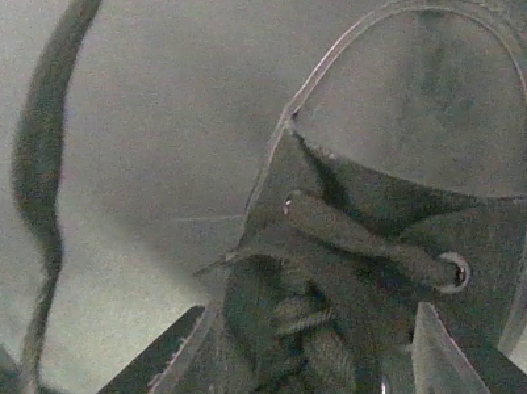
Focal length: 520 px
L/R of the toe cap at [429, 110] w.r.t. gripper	right
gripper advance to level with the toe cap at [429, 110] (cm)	4.7
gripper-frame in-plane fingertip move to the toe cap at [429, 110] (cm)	right by 2.7, up by 2.5
